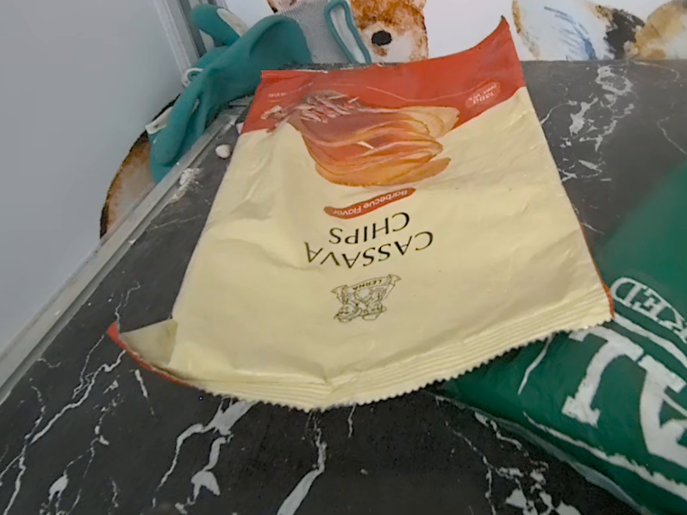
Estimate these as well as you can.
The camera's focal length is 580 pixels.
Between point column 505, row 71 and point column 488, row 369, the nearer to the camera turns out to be point column 488, row 369.
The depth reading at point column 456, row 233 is 272 millimeters.
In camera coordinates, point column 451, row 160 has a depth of 329 millimeters.
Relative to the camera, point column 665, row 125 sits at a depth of 329 millimeters.
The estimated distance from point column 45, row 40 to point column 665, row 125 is 387 millimeters.
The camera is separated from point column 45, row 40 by 393 millimeters.
